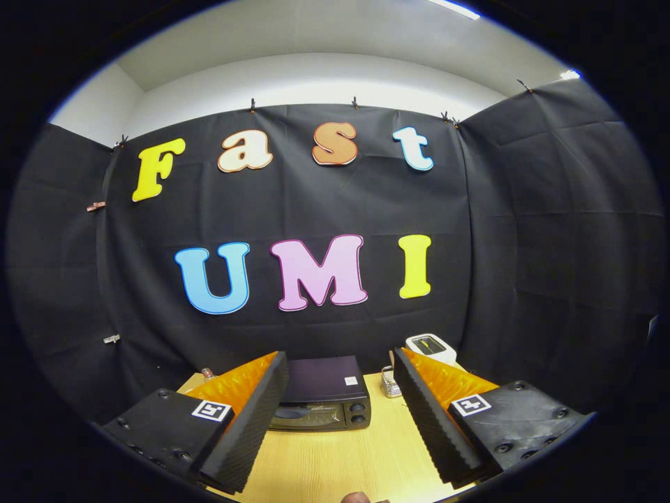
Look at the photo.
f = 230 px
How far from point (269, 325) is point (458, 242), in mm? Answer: 855 millimetres
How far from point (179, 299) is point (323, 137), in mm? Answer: 915 millimetres
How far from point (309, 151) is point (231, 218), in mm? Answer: 397 millimetres
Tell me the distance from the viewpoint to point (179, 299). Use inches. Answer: 28.2 inches
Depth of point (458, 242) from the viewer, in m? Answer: 0.858 metres
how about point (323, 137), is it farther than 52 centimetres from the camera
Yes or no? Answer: Yes
